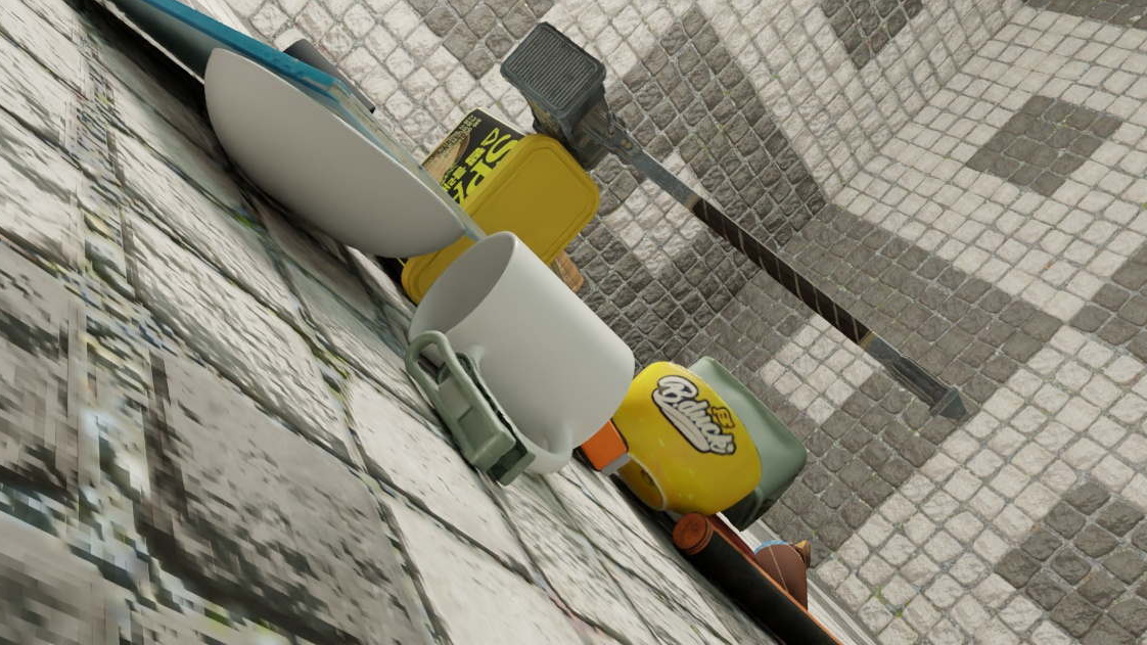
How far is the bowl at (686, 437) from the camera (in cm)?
68.9
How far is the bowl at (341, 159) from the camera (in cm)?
46.6
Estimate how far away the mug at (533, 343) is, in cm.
45.8
